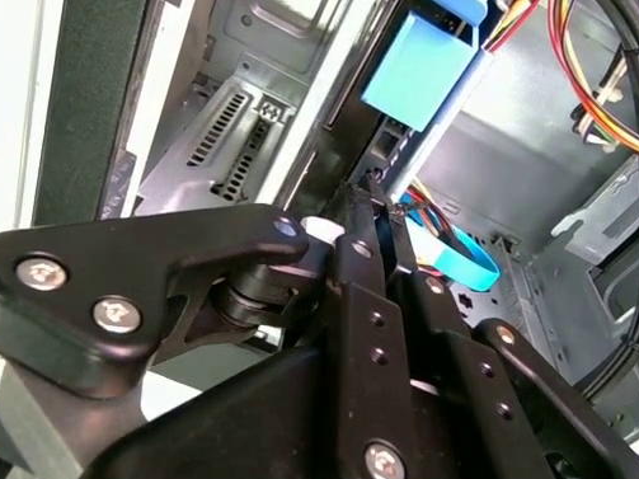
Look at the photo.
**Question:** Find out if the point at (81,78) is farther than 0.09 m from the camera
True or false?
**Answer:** true

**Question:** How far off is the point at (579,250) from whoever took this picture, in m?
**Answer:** The point at (579,250) sits about 0.278 m away.

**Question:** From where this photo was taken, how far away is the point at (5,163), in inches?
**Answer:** Depth: 14.2 in.

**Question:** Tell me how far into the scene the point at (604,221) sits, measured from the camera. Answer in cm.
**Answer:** Somewhere near 26.5 cm.

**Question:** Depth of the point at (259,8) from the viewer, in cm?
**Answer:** It's 27.9 cm away.

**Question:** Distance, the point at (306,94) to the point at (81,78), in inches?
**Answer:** About 2.3 in.

